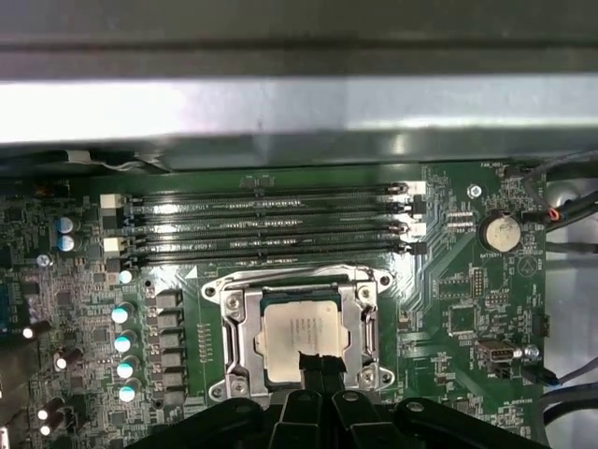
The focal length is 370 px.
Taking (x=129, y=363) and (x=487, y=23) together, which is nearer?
(x=487, y=23)

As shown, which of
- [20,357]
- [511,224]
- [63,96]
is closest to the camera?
[63,96]

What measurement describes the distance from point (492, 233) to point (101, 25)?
0.209 metres

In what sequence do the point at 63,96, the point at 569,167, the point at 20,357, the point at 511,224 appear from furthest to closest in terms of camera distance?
1. the point at 569,167
2. the point at 511,224
3. the point at 20,357
4. the point at 63,96

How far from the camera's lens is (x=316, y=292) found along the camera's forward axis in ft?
0.650

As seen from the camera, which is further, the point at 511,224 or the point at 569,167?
the point at 569,167

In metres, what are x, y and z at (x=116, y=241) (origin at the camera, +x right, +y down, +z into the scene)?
(-0.085, 0.006, 0.174)

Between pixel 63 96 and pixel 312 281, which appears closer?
pixel 63 96

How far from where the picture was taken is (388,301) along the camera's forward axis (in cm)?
20.7

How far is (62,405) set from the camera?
193 mm

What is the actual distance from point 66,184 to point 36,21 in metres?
0.171

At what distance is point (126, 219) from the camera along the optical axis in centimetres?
18.0

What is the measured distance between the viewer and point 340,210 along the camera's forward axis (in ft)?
0.651

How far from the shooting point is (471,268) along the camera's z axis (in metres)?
0.210

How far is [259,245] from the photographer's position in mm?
197

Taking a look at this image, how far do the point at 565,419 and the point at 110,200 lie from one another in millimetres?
304

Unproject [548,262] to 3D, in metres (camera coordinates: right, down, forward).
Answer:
(0.158, 0.020, 0.231)

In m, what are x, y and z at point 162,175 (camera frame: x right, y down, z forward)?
(-0.068, -0.028, 0.187)

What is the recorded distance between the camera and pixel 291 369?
0.645 feet

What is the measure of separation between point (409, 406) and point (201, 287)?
0.124 m

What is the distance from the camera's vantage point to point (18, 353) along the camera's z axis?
0.580 ft

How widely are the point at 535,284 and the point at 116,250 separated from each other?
0.230m

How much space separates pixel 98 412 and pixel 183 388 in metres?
0.048
